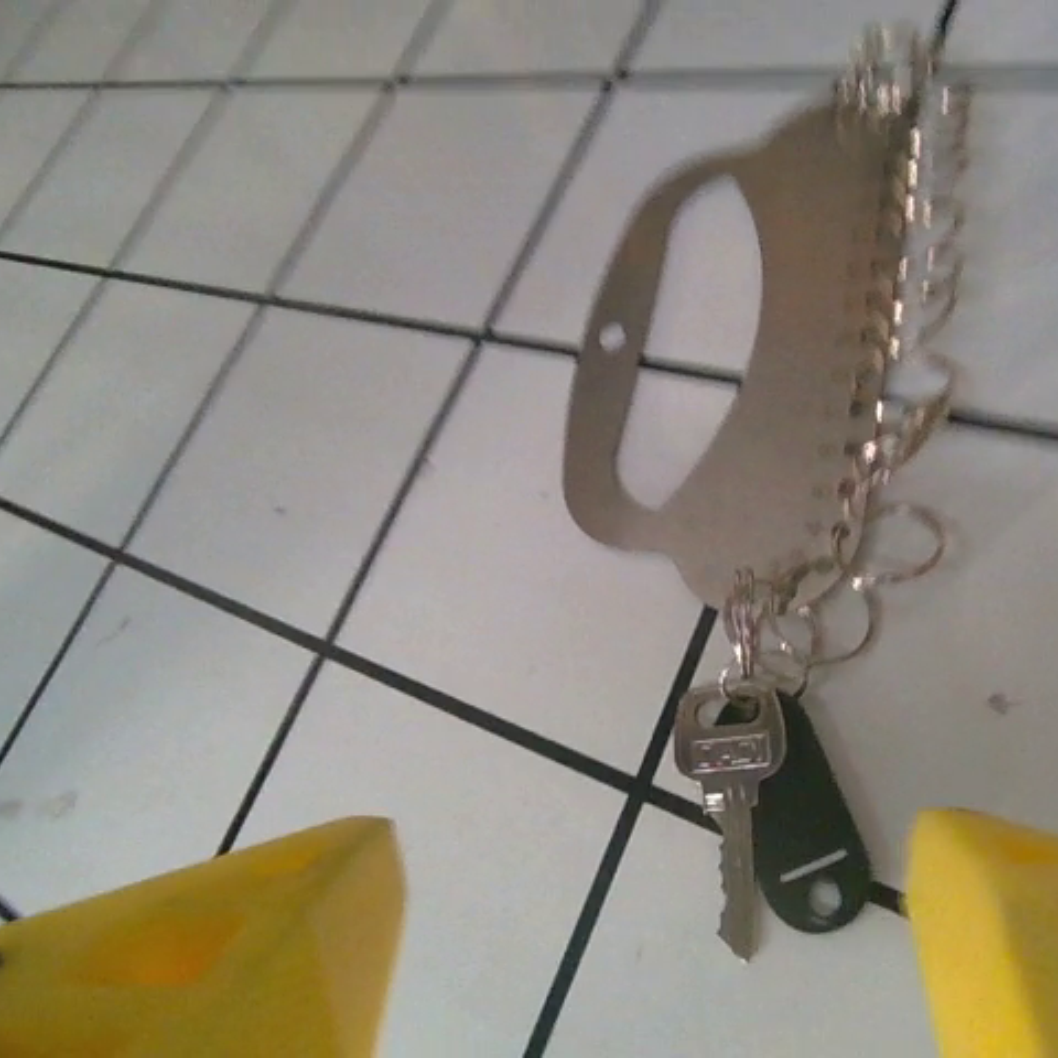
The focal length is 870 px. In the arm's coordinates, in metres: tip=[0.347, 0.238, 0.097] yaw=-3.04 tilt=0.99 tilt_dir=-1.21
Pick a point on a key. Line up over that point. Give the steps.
Key: pixel (726, 759)
Going straight down, the gripper lands at: (814, 912)
Gap right in the image ≈ -0.015 m
Gap up in the image ≈ 0.031 m
Image right, in the arm's axes = (cos(yaw), sin(yaw)) = (cos(-3.04), sin(-3.04)) = (-0.995, -0.101)
Image up, in the arm's axes = (-sin(yaw), cos(yaw)) = (0.101, -0.995)
Move = gap right · image right + gap up · image up = -0.015 · (-0.995, -0.101) + 0.031 · (0.101, -0.995) = (0.018, -0.029) m
Target = tip + move = (0.347, 0.238) + (0.018, -0.029) = (0.365, 0.209) m
Length of the move = √(0.018² + (-0.029)²) = 0.034 m
Lined up already (within 0.02 m)? 0.034 ≥ 0.02, so no
